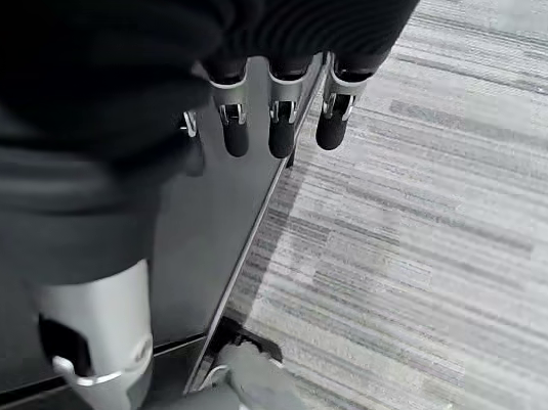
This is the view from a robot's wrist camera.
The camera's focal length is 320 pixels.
[INFO] the spot at pixel (112, 300) distance from viewpoint: 0.069 metres
[INFO] the spot at pixel (112, 300) / the spot at pixel (445, 193) distance: 0.665 metres
[INFO] the spot at pixel (266, 253) camera range: 0.613 metres
[INFO] the spot at pixel (464, 110) vs the spot at pixel (390, 381) nearer: The spot at pixel (390, 381)
[INFO] depth of the spot at pixel (478, 37): 0.746 metres
